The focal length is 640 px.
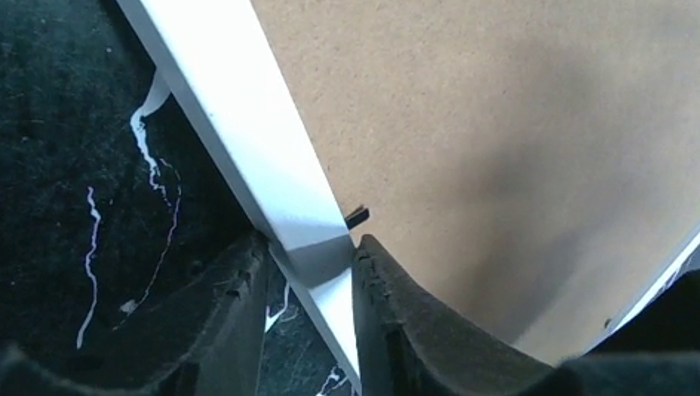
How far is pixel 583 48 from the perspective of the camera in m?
0.195

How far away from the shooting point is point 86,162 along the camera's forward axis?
0.359ft

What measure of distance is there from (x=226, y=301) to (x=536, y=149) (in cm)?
13.8

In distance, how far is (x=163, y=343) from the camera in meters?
0.081

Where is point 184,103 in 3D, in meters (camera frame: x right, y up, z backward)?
(-0.029, 0.017, -0.111)

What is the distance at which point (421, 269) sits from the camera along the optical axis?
197 millimetres

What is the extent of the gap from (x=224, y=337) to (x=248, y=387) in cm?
3.6

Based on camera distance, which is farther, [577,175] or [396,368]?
[577,175]

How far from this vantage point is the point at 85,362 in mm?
72

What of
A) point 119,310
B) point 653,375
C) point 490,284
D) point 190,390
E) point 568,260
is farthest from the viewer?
point 568,260

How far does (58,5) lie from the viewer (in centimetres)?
9.3

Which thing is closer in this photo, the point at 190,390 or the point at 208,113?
the point at 190,390

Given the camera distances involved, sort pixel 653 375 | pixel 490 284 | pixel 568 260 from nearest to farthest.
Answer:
pixel 653 375
pixel 490 284
pixel 568 260

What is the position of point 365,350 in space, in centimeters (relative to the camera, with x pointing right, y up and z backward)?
(0.2, -2.5, -10.7)

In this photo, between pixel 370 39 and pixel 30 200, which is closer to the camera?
pixel 30 200

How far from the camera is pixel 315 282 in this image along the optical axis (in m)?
0.156

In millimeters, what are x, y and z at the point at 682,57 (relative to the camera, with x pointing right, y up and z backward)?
(128, 55, -251)

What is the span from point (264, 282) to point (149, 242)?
0.090ft

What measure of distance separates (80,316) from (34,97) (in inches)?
1.92

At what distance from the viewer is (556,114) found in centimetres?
20.5

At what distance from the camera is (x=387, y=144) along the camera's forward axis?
0.509 feet

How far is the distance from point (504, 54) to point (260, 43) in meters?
0.083

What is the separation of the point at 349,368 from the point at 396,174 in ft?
0.221
